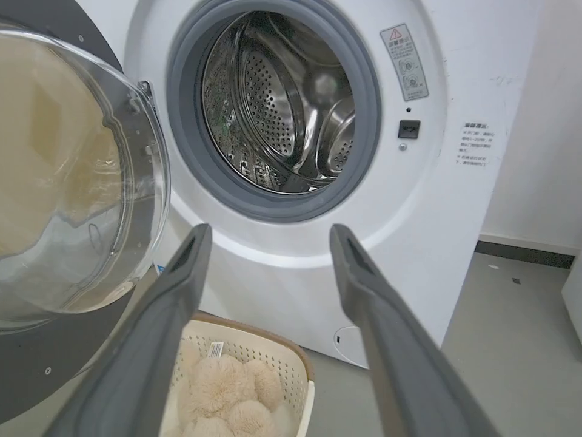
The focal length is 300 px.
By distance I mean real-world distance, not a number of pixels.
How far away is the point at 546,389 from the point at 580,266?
0.928 feet

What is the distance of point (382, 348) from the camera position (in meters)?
0.072

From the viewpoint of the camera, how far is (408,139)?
1.212ft

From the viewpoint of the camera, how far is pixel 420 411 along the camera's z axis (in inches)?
2.31

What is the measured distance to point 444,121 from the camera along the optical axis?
33.5 cm

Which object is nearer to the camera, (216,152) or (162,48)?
(162,48)

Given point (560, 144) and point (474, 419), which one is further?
point (560, 144)

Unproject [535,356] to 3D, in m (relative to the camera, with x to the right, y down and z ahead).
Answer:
(0.497, 0.282, 0.633)

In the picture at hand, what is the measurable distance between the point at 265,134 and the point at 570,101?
70.3 centimetres

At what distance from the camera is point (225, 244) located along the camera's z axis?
1.852 feet

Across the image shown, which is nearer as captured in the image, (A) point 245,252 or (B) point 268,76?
(A) point 245,252

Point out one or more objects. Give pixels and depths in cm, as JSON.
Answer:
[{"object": "machine", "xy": [424, 213], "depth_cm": 38.9}]

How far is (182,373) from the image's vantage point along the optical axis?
494mm

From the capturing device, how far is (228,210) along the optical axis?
53.8cm

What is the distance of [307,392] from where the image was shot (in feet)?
1.344

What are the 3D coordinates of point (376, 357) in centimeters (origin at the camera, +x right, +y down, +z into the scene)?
(2.1, 3.4, 7.4)

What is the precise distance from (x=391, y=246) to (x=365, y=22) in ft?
0.911

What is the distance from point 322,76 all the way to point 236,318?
601 mm
